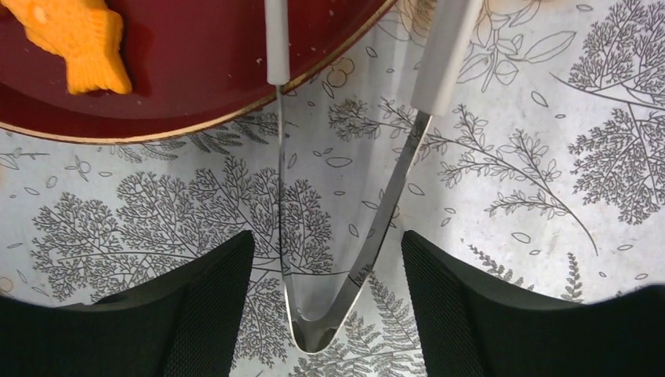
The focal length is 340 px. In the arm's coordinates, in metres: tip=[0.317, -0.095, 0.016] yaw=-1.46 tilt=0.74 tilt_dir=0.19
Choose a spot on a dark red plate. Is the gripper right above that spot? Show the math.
Dark red plate: at (196, 63)
Going straight down, the gripper lands at: (330, 230)
Offset right in the picture ≈ -0.058 m
Offset up in the picture ≈ 0.075 m
Picture right, in the arm's axes = (cos(yaw), sin(yaw)) = (cos(-1.46), sin(-1.46)) = (0.111, -0.994)
Picture up, in the arm's axes = (-sin(yaw), cos(yaw)) = (0.994, 0.111)
Move = offset right * picture right + offset up * picture up = -0.058 * (0.111, -0.994) + 0.075 * (0.994, 0.111) = (0.068, 0.066) m
New position = tip + move = (0.317, -0.095) + (0.068, 0.066) = (0.385, -0.029) m
Distance to move = sqrt(0.068^2 + 0.066^2) = 0.095 m
Lined up (within 0.02 m)? 0.095 >= 0.02, so no
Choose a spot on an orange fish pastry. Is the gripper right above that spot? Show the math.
Orange fish pastry: at (78, 43)
Going straight down, the gripper lands at: (330, 230)
Offset right in the picture ≈ -0.100 m
Offset up in the picture ≈ 0.080 m
Picture right, in the arm's axes = (cos(yaw), sin(yaw)) = (cos(-1.46), sin(-1.46)) = (0.111, -0.994)
Picture up, in the arm's axes = (-sin(yaw), cos(yaw)) = (0.994, 0.111)
Move = offset right * picture right + offset up * picture up = -0.100 * (0.111, -0.994) + 0.080 * (0.994, 0.111) = (0.068, 0.108) m
New position = tip + move = (0.317, -0.095) + (0.068, 0.108) = (0.385, 0.013) m
Distance to move = sqrt(0.068^2 + 0.108^2) = 0.128 m
Lined up (within 0.02 m)? 0.128 >= 0.02, so no
